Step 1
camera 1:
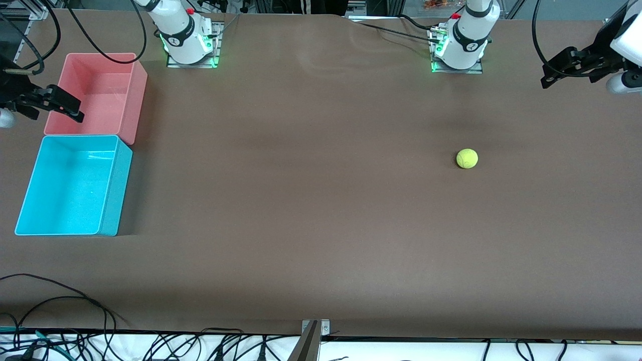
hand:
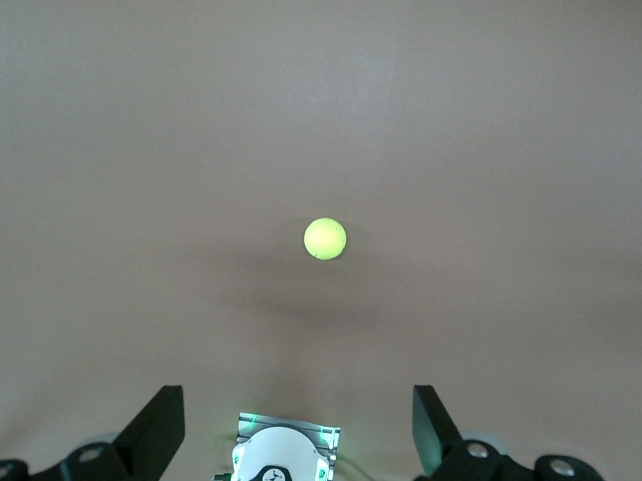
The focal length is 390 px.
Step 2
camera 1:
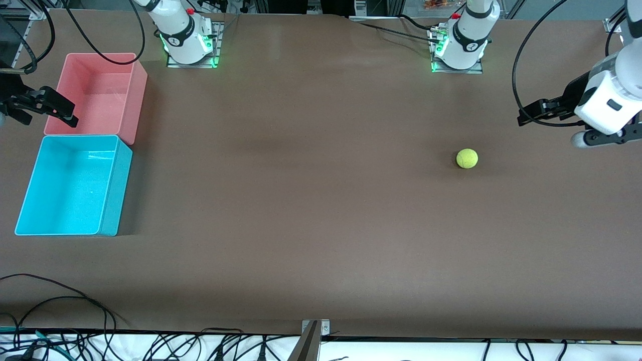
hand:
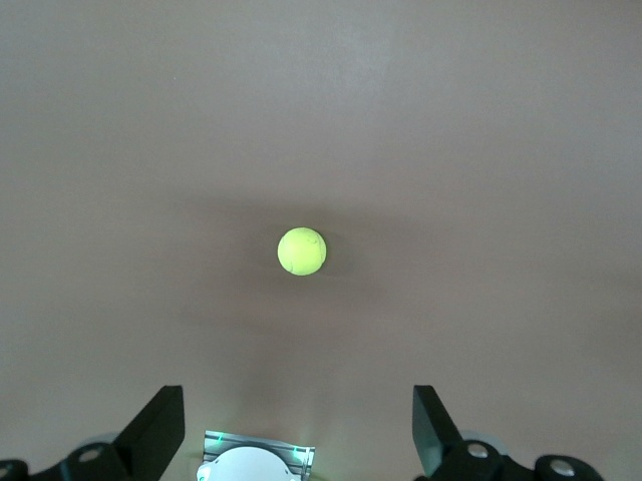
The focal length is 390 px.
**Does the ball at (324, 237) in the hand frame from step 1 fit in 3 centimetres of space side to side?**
No

